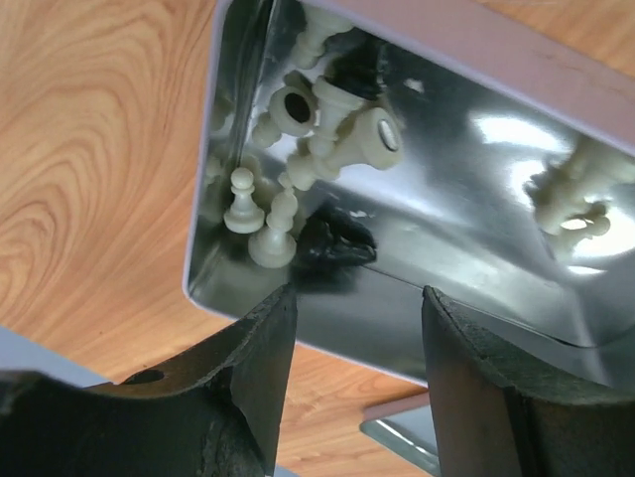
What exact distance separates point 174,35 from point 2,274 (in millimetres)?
210

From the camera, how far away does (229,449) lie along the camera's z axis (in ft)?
0.241

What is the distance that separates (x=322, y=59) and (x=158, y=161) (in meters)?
0.087

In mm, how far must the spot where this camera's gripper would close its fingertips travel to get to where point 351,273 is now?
46

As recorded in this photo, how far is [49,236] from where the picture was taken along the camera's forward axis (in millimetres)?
237

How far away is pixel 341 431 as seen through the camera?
33.7cm

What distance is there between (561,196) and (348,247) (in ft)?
0.272

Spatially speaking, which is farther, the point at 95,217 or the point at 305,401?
the point at 305,401

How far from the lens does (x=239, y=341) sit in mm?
95

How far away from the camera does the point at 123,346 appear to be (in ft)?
1.014

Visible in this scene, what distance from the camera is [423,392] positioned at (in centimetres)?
26.7

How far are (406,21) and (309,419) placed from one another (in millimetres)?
304

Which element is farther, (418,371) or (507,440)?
(418,371)

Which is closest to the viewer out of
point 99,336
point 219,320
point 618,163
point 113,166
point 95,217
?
point 618,163

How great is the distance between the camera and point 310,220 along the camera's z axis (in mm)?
180

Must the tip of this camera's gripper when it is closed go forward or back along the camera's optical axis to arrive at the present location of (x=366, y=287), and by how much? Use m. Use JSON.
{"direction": "forward", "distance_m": 0.046}

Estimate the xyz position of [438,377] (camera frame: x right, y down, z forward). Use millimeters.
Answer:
(32, 37, 112)

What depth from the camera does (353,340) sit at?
17.5cm

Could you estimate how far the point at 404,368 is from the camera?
6.77 inches

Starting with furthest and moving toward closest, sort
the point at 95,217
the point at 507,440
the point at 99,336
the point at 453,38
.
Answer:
1. the point at 99,336
2. the point at 95,217
3. the point at 453,38
4. the point at 507,440

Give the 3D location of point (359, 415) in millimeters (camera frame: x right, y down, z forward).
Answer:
(31, 129, 310)

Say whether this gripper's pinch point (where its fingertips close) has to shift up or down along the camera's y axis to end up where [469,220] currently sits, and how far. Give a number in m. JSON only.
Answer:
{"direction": "up", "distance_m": 0.026}

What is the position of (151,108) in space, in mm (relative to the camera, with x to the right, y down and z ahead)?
(-61, -48, 166)

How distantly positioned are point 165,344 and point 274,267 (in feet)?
0.492

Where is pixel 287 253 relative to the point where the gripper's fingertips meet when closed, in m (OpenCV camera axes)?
(-0.027, -0.013, 0.031)

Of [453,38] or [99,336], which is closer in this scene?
[453,38]

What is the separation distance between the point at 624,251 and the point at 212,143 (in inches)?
6.22
